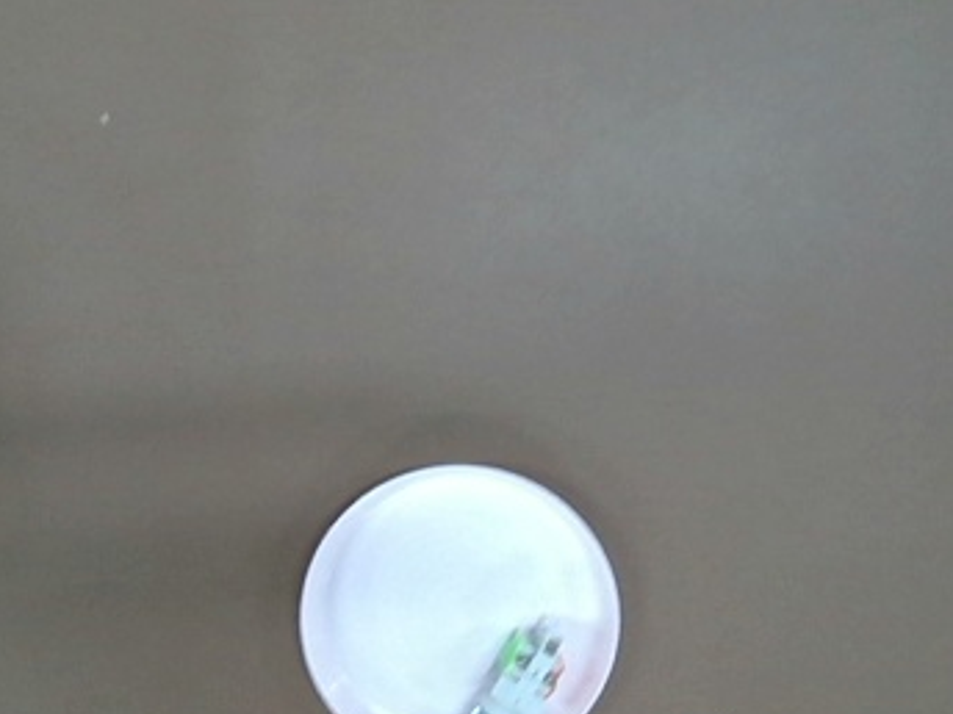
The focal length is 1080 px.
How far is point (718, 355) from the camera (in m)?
0.618
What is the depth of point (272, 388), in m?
0.630
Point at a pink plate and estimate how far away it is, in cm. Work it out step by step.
Location: (422, 615)
Endpoints: (300, 621), (621, 621)
Apparent size = 621 − 300 = 321 px
Actual size ≈ 18.8 cm
Distance = focal length × actual size ÷ apparent size = 1080 × 18.8 ÷ 321 = 63.3 cm
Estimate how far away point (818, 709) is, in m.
0.636
